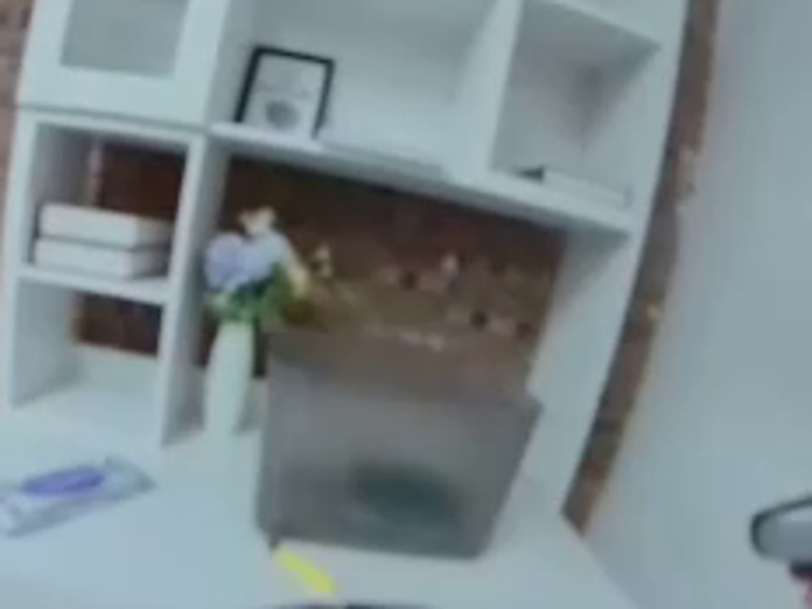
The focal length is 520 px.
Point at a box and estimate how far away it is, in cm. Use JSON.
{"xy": [404, 453], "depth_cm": 62.7}
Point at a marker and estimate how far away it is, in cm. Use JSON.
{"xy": [299, 572], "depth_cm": 59.8}
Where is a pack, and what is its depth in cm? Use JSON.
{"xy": [61, 491], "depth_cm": 61.3}
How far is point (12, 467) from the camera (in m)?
0.666
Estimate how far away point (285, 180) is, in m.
1.036
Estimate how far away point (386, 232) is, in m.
1.066
